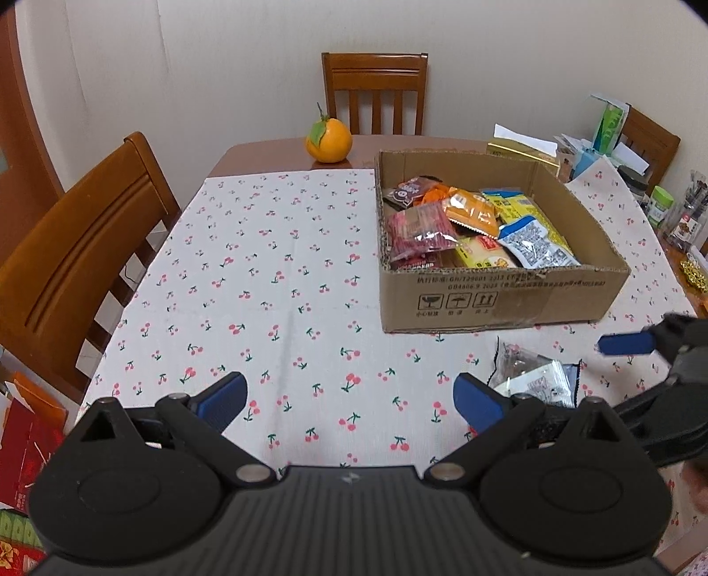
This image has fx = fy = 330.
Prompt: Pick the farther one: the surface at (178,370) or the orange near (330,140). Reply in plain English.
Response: Between the surface at (178,370) and the orange near (330,140), the greater distance from the camera belongs to the orange near (330,140).

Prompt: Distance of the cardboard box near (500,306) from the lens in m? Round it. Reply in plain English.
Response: The scene depth at the cardboard box near (500,306) is 0.27 m.

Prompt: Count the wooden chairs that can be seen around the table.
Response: Three chairs

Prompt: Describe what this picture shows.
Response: A robot gripper reaches over a table with a floral tablecloth, where an open box of packaged snacks, an orange fruit and other items sit, with wooden chairs around it.

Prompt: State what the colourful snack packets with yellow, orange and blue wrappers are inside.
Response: The colourful snack packets are inside an open cardboard box.

